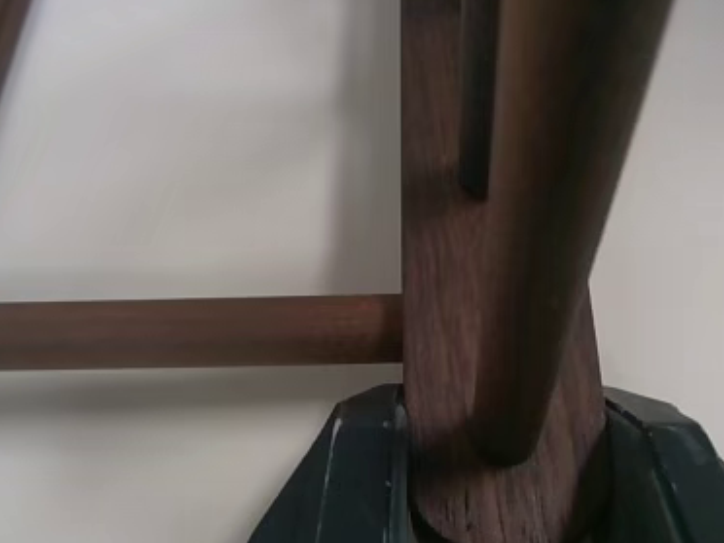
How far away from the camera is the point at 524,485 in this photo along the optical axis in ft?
0.278

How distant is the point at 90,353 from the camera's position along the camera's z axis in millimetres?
113

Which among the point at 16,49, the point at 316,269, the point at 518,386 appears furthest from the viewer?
the point at 16,49

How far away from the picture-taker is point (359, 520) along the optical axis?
6.9cm

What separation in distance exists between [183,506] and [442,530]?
0.039m

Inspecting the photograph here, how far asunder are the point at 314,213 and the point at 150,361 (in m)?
0.039

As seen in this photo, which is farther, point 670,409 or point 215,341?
point 215,341

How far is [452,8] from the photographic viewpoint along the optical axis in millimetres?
138

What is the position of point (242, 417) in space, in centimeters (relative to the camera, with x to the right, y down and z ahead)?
(-1.7, 2.1, 11.2)

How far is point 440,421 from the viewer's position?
0.090 meters

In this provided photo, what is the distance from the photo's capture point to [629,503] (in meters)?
0.077

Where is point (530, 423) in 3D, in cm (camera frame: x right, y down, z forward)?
(1.7, 1.6, 7.8)

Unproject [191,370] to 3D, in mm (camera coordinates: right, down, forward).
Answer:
(-25, 15, 118)

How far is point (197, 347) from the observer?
11.1cm

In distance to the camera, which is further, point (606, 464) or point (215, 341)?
point (215, 341)

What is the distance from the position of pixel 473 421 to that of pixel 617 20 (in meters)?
0.046

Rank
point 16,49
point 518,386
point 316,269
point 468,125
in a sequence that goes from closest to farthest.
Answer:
point 518,386, point 468,125, point 316,269, point 16,49

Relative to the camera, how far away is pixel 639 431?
3.15 inches

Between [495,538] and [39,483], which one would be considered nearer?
[495,538]

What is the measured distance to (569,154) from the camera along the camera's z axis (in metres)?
0.062

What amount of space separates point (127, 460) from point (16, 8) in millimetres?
113

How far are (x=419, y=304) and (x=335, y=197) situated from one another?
41mm
